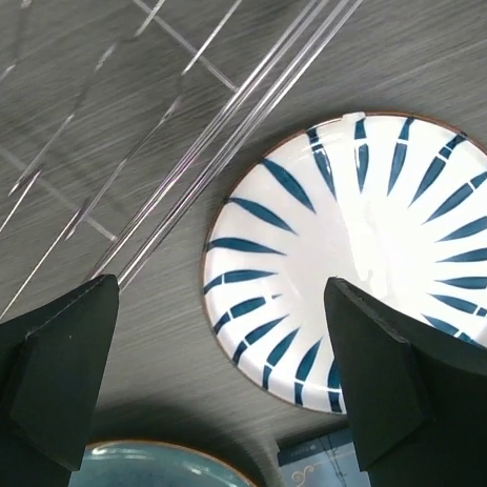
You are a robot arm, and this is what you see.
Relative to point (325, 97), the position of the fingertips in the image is lower.
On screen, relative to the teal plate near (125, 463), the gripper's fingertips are higher.
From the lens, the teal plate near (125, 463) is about 30.5 centimeters away.
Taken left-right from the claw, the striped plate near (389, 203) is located 10.2 centimeters right.
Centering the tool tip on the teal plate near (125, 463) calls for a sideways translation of 7.2 centimeters left.
